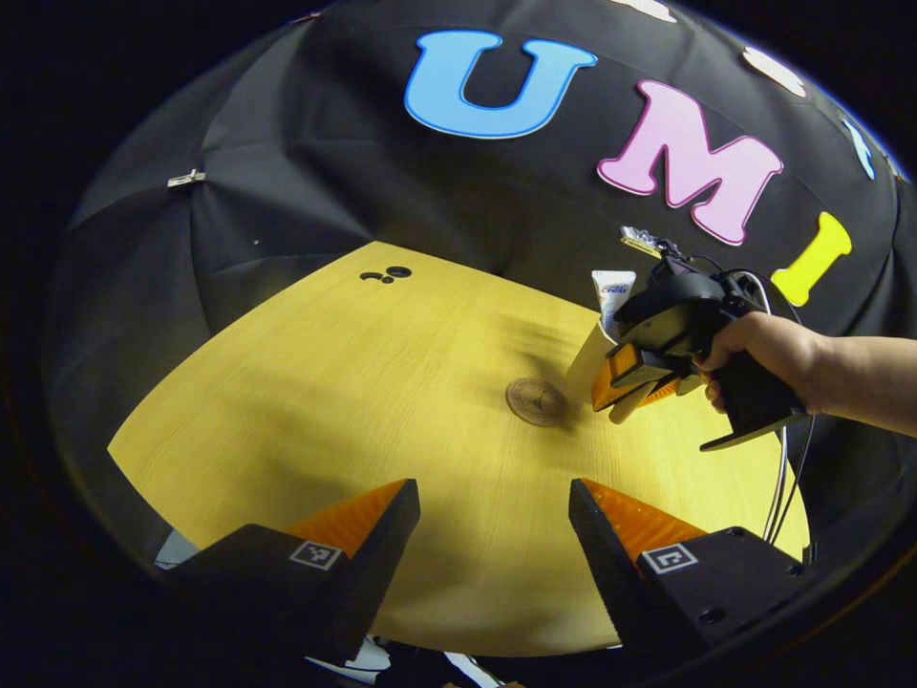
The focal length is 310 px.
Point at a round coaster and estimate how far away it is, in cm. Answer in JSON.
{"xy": [536, 400], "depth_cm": 39.3}
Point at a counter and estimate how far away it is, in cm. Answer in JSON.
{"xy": [348, 381], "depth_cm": 32.0}
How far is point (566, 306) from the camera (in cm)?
66.3
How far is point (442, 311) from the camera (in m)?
0.494
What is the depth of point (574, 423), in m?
0.381
